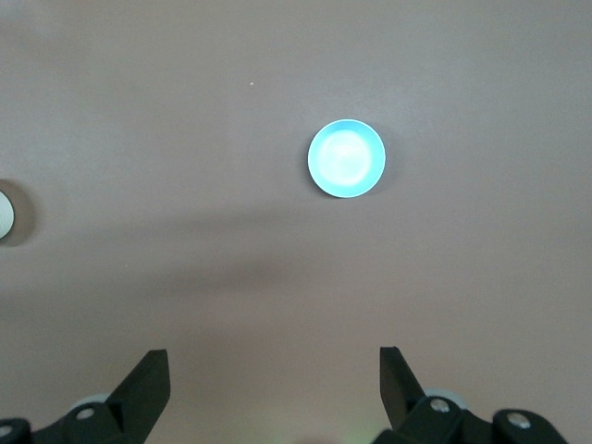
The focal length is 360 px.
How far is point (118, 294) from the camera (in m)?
0.646
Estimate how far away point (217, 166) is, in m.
0.603
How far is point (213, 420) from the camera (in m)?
0.685
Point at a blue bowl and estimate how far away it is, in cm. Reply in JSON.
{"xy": [347, 158], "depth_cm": 59.2}
